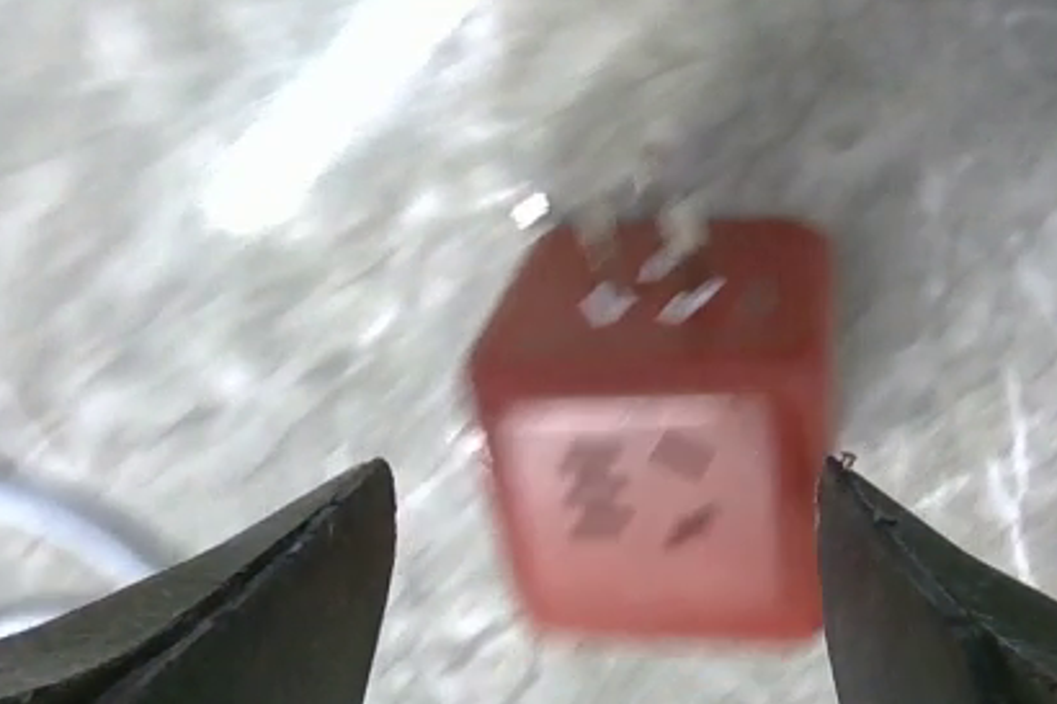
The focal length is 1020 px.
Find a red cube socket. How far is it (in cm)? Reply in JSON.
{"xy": [653, 408], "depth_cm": 14.8}
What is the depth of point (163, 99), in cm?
19.9
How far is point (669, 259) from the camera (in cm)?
17.7
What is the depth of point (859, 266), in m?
0.193
